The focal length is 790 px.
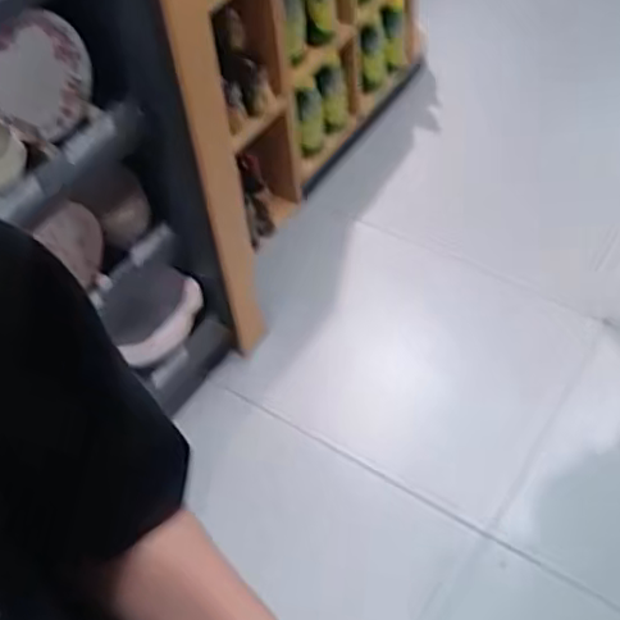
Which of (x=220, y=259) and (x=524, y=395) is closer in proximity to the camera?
(x=220, y=259)

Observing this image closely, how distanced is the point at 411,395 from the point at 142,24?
1.334 m

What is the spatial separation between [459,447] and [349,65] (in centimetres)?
110.7

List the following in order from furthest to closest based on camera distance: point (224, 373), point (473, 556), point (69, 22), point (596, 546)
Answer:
point (224, 373) > point (596, 546) > point (473, 556) > point (69, 22)

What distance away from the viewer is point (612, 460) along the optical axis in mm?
1944

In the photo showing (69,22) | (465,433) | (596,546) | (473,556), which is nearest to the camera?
(69,22)

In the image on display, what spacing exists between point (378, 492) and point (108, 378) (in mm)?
1455

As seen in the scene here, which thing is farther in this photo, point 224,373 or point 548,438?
point 224,373

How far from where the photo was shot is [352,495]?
5.768 ft

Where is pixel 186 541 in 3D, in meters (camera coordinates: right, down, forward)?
(-0.061, 0.114, 0.394)

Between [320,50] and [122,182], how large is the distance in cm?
81.7

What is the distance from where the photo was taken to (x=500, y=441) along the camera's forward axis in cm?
212.8

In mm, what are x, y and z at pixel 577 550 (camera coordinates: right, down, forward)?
(660, 594, 1976)

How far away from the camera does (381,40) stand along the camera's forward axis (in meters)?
2.264

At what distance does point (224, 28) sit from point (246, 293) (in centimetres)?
59.1

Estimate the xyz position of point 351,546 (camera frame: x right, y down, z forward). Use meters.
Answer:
(0.091, 0.515, 1.741)

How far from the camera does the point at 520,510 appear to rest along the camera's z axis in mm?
2055

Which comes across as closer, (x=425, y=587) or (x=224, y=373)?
(x=425, y=587)

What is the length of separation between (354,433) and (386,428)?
0.095 meters

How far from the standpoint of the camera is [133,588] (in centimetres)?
38.8

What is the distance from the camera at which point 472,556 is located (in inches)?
64.32

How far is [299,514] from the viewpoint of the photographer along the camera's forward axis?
1.790m

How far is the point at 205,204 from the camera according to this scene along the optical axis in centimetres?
158.4
